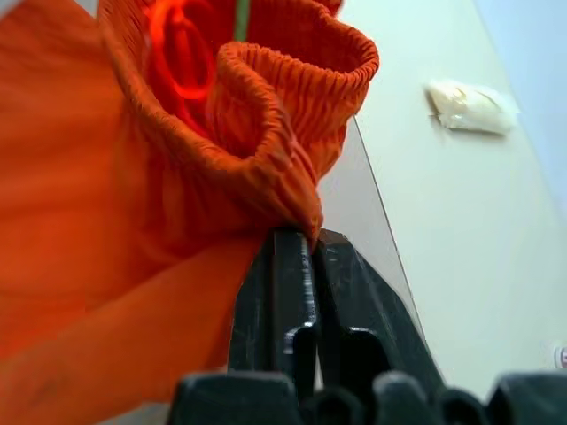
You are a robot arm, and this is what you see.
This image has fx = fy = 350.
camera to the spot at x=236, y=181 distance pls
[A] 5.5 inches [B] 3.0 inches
B
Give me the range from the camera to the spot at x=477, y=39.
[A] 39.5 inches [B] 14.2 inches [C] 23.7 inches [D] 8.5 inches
C
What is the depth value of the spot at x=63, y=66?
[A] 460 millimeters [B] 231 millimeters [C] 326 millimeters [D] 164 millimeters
B
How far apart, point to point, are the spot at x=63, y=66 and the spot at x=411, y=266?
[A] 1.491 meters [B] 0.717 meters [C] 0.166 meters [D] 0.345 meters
D
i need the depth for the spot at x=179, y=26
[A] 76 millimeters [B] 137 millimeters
B
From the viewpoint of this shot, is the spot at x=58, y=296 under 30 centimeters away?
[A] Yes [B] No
A
